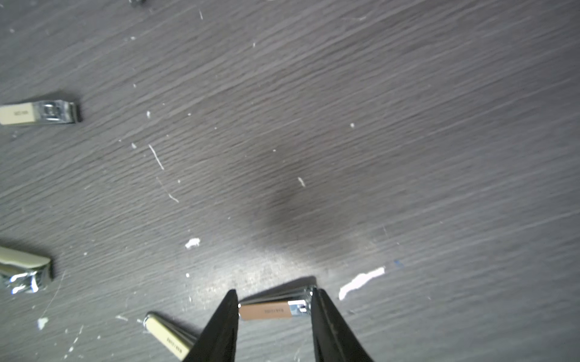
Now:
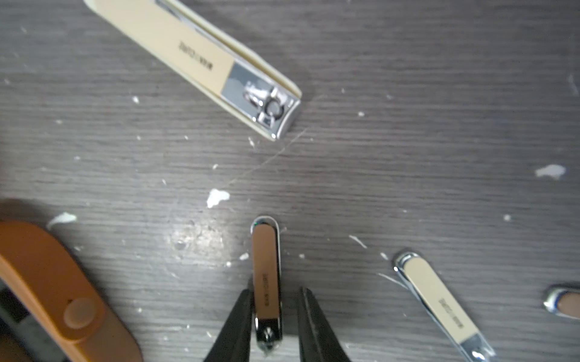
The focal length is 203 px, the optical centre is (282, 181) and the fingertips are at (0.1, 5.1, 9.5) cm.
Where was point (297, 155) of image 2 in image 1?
[68, 286]
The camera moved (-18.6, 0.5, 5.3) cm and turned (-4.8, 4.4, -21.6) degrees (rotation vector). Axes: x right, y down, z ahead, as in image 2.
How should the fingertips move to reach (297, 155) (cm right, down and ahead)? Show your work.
In image 1: (68, 286)
Lens distortion: small
With the camera's turn undone = (68, 286) rotated by (4.8, -4.4, 21.6) degrees = (15, 181)
Disparity in x = 15 - 297 = -282 px
Pixels from centre = 15 - 282 = -267 px
Depth = (focal length * move right - pixels from centre * move ahead) / disparity = (203 * (-18.6) - (-267) * 5.3) / (-282) = (-3775.8 - (-1415.1)) / (-282) = -2360.7 / (-282) = 8.4 cm
Right of the camera = (x - centre x) * depth / focal length = (297 - 282) * 8.4 / 203 = 0.6 cm
Down from the camera = (y - centre y) * depth / focal length = (155 - 181) * 8.4 / 203 = -1.1 cm
From the fingertips = (right, down, depth) - fingertips = (0.6, -1.1, 8.4) - (0.1, 5.1, 9.5) = (0.5, -6.2, -1.1) cm
Would the fingertips close on that exact spot? no
